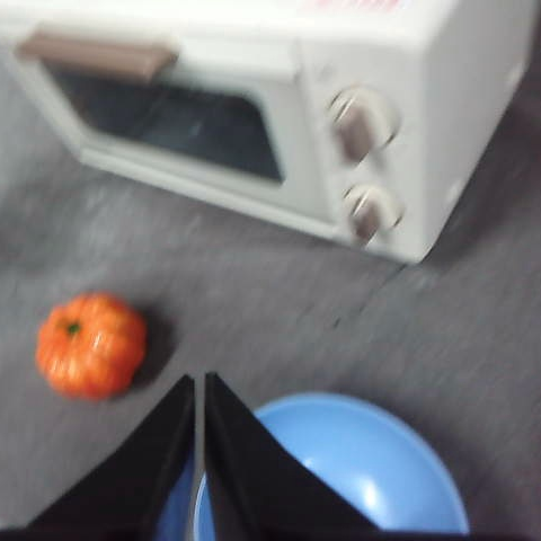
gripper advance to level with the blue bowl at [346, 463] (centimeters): 13.8
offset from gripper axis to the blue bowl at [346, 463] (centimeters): 8.9 to the right and 14.8 down
